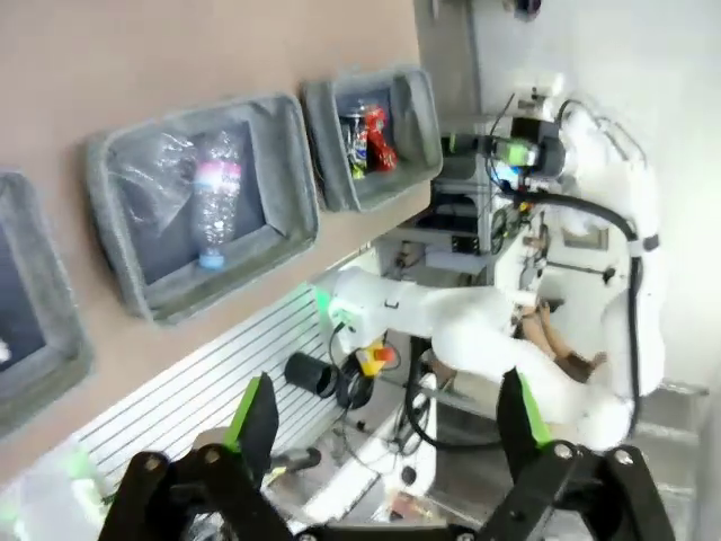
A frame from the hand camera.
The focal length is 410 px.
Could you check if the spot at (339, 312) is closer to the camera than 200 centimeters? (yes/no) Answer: Yes.
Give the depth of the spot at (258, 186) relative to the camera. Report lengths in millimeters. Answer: Approximately 569 millimeters.
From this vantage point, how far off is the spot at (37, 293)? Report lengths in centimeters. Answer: Approximately 33.6 centimeters.
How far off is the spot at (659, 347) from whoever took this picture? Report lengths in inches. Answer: Approximately 23.1 inches.
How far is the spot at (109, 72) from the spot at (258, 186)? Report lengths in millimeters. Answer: Approximately 270 millimeters.
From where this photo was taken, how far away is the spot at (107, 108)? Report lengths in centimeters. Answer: Approximately 37.0 centimeters.
